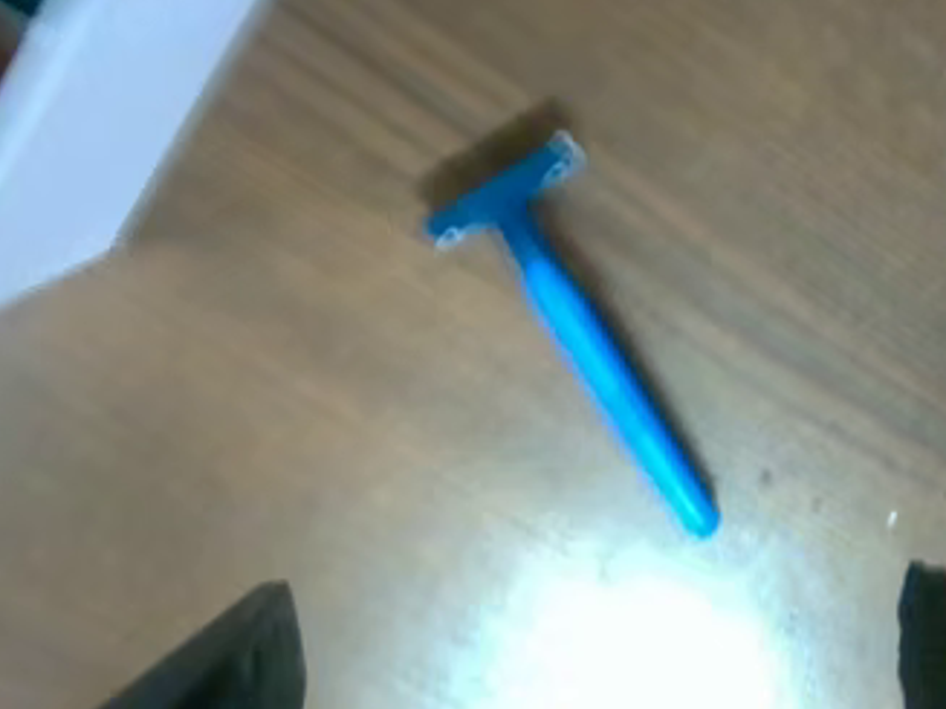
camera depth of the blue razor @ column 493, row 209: 9 in.
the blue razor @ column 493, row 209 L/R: Left.
